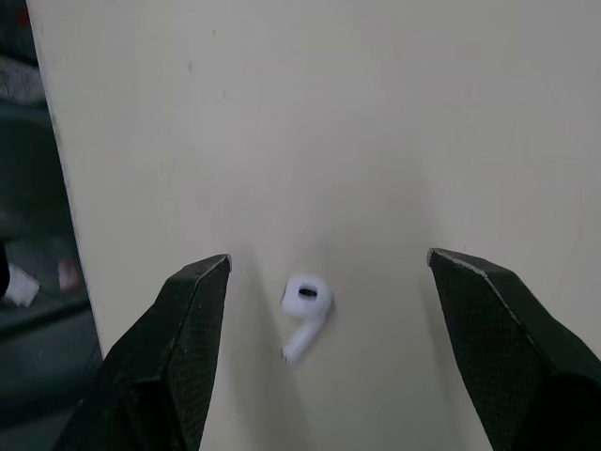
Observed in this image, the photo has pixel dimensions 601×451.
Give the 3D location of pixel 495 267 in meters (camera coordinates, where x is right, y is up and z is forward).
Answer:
(0.042, -0.009, 0.078)

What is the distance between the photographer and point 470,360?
0.259 feet

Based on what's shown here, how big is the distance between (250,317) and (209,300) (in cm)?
4.6

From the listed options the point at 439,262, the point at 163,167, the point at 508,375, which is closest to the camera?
the point at 508,375

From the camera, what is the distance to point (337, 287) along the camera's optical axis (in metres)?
0.127

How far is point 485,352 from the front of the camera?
0.241 feet

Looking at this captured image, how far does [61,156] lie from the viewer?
0.440 feet

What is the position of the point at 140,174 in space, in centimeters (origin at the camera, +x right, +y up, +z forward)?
(-5.9, 1.9, 13.3)

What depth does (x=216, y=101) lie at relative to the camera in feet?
0.435

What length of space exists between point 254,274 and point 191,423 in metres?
0.063

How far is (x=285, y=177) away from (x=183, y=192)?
0.037 metres

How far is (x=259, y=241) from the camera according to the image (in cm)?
12.8

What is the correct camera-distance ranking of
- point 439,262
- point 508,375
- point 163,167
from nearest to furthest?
point 508,375, point 439,262, point 163,167

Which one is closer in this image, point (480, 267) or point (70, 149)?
point (480, 267)

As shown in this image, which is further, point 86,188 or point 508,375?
point 86,188

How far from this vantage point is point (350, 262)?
0.127 meters

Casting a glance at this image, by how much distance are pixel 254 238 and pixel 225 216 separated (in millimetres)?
13

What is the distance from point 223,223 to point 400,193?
0.064m

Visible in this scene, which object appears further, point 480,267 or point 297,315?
point 297,315

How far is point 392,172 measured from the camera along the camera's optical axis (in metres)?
0.131

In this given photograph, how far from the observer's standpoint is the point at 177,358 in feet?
0.205

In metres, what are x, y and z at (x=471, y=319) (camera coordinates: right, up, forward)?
(0.037, -0.020, 0.079)

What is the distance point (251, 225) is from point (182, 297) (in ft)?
0.192
